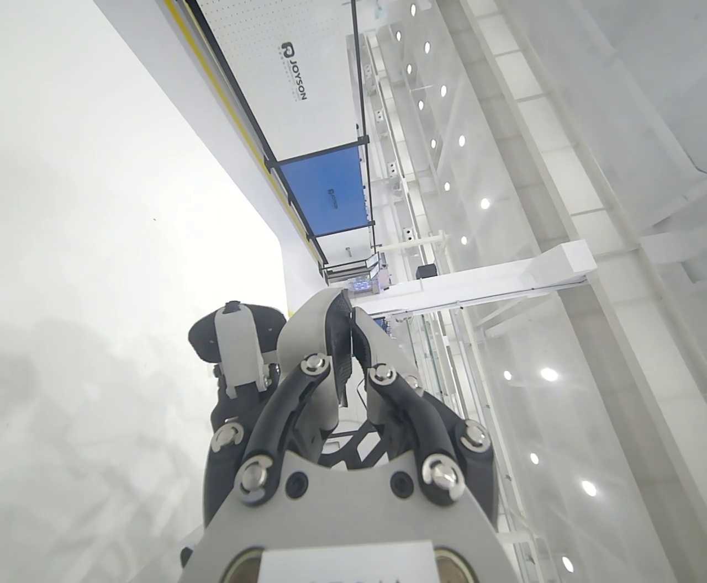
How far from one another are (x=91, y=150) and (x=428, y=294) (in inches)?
150.77

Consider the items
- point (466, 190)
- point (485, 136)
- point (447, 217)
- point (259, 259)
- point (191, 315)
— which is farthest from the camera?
point (447, 217)

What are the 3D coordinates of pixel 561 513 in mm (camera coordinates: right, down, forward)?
(2866, 2787, 3275)

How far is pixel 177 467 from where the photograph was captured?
27.5 cm

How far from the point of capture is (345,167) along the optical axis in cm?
256.2

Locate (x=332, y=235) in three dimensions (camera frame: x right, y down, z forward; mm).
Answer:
(-264, -1077, 3668)

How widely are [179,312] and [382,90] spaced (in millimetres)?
7245

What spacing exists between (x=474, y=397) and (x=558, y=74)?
5.061 m

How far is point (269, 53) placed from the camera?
161.0 centimetres

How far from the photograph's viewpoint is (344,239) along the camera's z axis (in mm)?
3799

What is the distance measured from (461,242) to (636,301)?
3245 mm

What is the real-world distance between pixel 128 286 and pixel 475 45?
5.825m

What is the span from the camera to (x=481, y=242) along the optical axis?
14.378ft

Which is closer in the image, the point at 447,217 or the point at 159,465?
the point at 159,465

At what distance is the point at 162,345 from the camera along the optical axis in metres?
0.289

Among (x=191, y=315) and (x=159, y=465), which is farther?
(x=191, y=315)

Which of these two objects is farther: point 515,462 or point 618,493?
point 515,462

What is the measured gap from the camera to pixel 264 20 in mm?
1456

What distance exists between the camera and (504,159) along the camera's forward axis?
3608 millimetres

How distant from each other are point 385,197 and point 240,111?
156.68 inches

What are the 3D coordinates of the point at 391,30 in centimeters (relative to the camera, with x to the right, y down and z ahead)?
(85.3, -588.3, 517.2)

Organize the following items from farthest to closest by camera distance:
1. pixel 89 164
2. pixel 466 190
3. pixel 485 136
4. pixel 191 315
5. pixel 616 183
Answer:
pixel 466 190, pixel 485 136, pixel 616 183, pixel 191 315, pixel 89 164

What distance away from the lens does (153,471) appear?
247 mm
